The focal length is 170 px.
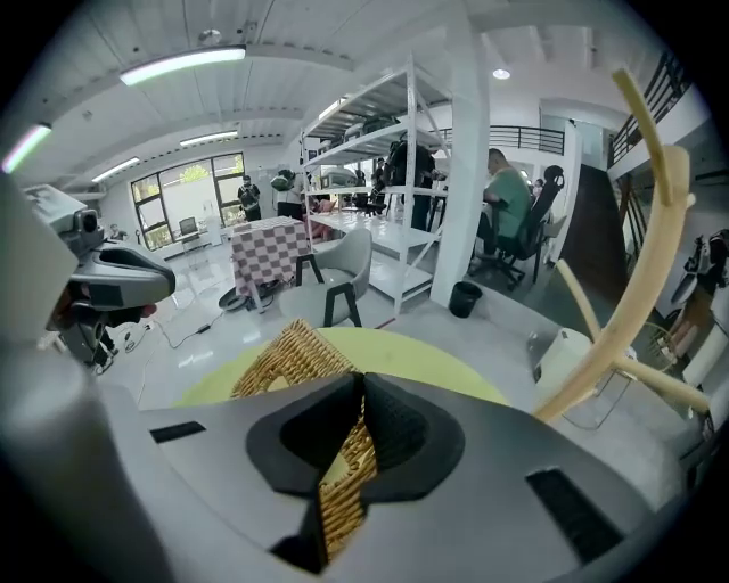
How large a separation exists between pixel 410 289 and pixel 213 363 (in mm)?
1825

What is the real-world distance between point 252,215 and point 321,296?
10.759 feet

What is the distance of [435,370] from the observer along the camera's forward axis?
286 mm

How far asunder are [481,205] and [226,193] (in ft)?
20.305

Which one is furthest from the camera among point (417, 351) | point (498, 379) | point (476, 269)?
point (476, 269)

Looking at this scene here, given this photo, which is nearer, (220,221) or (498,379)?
(498,379)

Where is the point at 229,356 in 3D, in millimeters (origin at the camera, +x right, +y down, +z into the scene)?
(-1053, 546, 1113)

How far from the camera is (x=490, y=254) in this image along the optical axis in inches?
68.37

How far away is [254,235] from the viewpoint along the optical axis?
121.1 centimetres

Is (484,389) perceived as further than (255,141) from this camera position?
No

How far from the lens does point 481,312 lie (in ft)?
4.726

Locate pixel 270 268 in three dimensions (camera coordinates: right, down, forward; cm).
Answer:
(-80.5, -17.7, 140.1)

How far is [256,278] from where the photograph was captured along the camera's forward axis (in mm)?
1365

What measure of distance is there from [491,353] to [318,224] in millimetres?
3223

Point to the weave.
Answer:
(285, 358)

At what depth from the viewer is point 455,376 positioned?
0.271m

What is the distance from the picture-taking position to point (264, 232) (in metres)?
1.251

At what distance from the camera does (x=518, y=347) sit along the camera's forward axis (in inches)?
43.71
